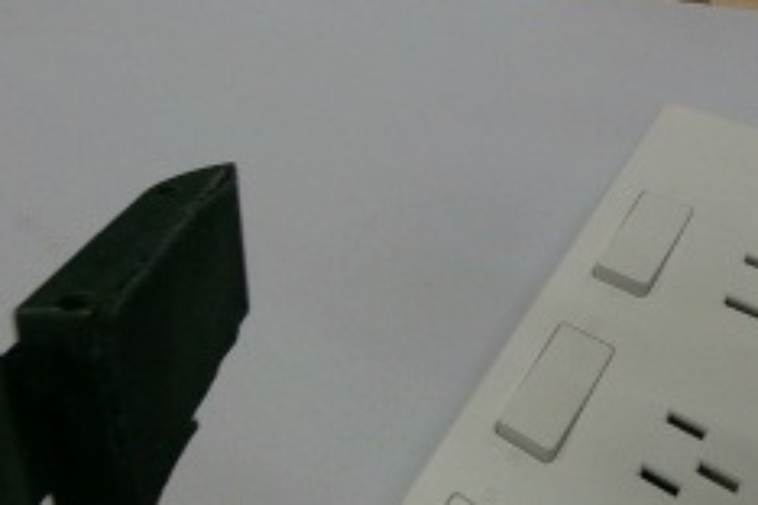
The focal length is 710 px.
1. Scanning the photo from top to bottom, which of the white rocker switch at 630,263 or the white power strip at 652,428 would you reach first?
The white rocker switch
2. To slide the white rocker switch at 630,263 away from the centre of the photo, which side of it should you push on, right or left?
Left
